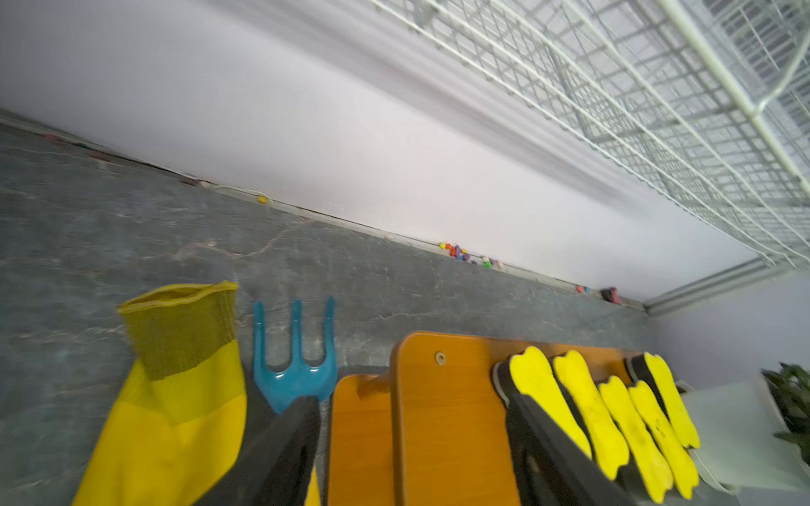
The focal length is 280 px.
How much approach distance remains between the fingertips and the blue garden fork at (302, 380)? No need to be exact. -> 12 centimetres
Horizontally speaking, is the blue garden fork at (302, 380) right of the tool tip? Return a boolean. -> false
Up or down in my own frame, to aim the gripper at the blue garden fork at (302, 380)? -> down
